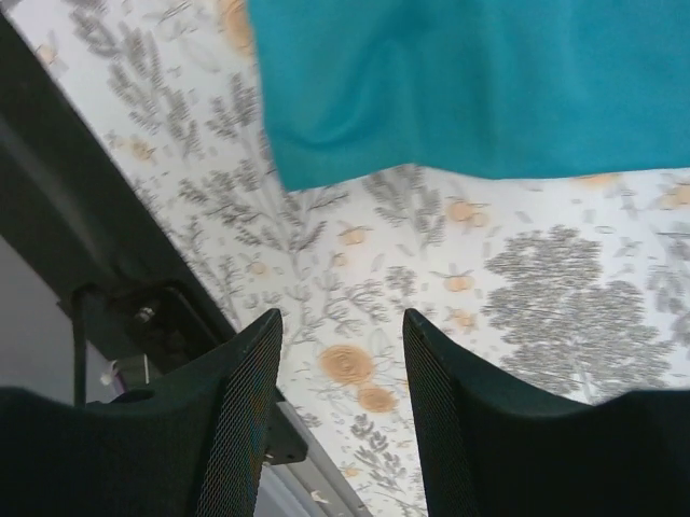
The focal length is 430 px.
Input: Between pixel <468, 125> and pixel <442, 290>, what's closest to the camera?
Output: pixel <468, 125>
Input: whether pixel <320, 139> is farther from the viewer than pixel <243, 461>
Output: yep
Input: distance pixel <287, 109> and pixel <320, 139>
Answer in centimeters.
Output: 2.2 cm
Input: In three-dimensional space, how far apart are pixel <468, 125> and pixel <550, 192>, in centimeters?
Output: 5.6 cm
